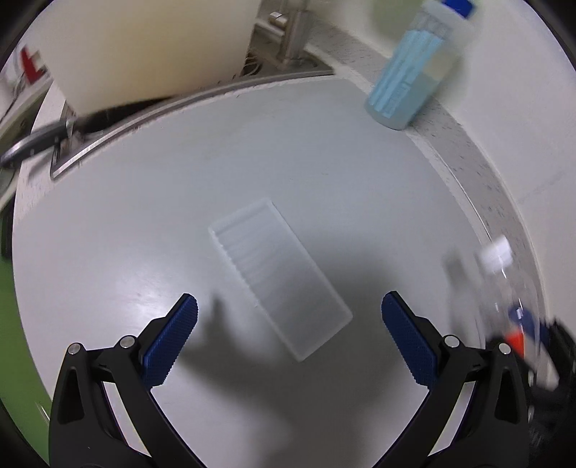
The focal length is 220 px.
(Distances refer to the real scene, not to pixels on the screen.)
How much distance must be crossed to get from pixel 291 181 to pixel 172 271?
0.115 metres

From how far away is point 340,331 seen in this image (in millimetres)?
143

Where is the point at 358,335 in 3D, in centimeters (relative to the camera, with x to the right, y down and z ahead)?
(5.2, 7.6, 14.4)

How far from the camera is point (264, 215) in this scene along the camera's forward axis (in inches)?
6.39

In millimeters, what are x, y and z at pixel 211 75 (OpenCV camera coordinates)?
(-98, -205, 220)

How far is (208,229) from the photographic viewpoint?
0.151m

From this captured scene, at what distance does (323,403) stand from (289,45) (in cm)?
40.3

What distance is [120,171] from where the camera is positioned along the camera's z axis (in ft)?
0.495

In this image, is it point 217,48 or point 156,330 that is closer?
point 156,330

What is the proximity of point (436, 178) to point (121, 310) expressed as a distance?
347 mm

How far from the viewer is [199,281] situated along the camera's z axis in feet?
0.451

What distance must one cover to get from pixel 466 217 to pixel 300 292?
0.242m

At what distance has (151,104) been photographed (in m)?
0.191

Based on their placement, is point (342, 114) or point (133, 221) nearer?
point (133, 221)

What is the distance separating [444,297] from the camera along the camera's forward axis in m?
0.170

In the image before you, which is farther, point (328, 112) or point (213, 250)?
point (328, 112)

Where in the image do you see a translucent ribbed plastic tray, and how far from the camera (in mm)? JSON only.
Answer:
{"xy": [279, 273], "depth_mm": 149}

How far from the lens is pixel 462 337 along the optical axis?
159 mm
